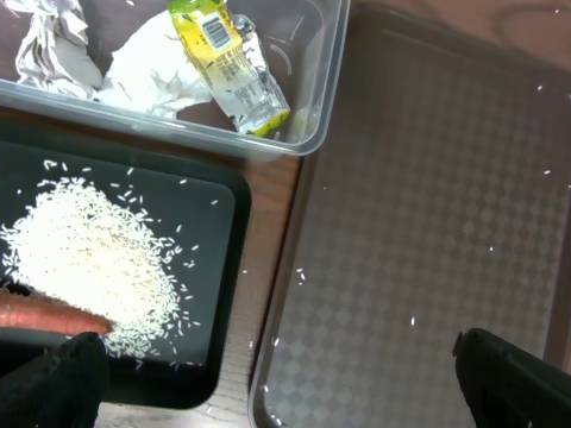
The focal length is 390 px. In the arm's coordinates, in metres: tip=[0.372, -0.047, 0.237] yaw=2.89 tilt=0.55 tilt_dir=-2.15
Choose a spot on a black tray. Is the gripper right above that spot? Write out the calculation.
Black tray: pixel (217, 356)
Spot straight below the gripper: (222, 269)
Gap right in the picture ≈ -0.004 m
Gap up in the picture ≈ -0.074 m
Picture right, in the arm's axes = (cos(yaw), sin(yaw)) = (cos(2.89), sin(2.89)) = (-0.969, 0.249)
Picture up, in the arm's axes = (-sin(yaw), cos(yaw)) = (-0.249, -0.969)
Move = gap right × picture right + gap up × picture up = -0.004 × (-0.969, 0.249) + (-0.074) × (-0.249, -0.969) = (0.022, 0.071) m
Target = tip + move = (0.372, -0.047) + (0.022, 0.071) = (0.394, 0.024) m
Distance to move = √(0.022² + 0.071²) = 0.074 m
Lined up (within 0.02 m)? 0.074 ≥ 0.02, so no
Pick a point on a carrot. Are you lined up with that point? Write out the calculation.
Carrot: pixel (2, 310)
Spot straight below the gripper: (222, 269)
Gap right in the picture ≈ -0.165 m
Gap up in the picture ≈ -0.030 m
Picture right, in the arm's axes = (cos(yaw), sin(yaw)) = (cos(2.89), sin(2.89)) = (-0.969, 0.249)
Picture up, in the arm's axes = (-sin(yaw), cos(yaw)) = (-0.249, -0.969)
Move = gap right × picture right + gap up × picture up = -0.165 × (-0.969, 0.249) + (-0.030) × (-0.249, -0.969) = (0.167, -0.012) m
Target = tip + move = (0.372, -0.047) + (0.167, -0.012) = (0.539, -0.059) m
Distance to move = √(0.167² + (-0.012)²) = 0.167 m
Lined up (within 0.02 m)? 0.167 ≥ 0.02, so no
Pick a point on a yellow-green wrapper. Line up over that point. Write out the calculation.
Yellow-green wrapper: pixel (228, 65)
Spot straight below the gripper: (222, 269)
Gap right in the picture ≈ 0.001 m
Gap up in the picture ≈ 0.171 m
Picture right, in the arm's axes = (cos(yaw), sin(yaw)) = (cos(2.89), sin(2.89)) = (-0.969, 0.249)
Picture up, in the arm's axes = (-sin(yaw), cos(yaw)) = (-0.249, -0.969)
Move = gap right × picture right + gap up × picture up = 0.001 × (-0.969, 0.249) + 0.171 × (-0.249, -0.969) = (-0.044, -0.165) m
Target = tip + move = (0.372, -0.047) + (-0.044, -0.165) = (0.328, -0.212) m
Distance to move = √((-0.044)² + (-0.165)²) = 0.171 m
Already lined up (within 0.02 m)? 0.171 ≥ 0.02, so no
